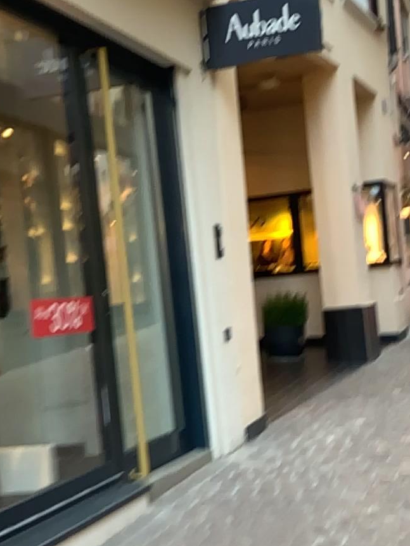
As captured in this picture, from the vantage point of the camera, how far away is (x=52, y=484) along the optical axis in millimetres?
4648

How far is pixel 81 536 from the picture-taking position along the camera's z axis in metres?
4.37

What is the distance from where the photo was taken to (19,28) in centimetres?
467

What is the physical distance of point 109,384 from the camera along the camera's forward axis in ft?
16.2
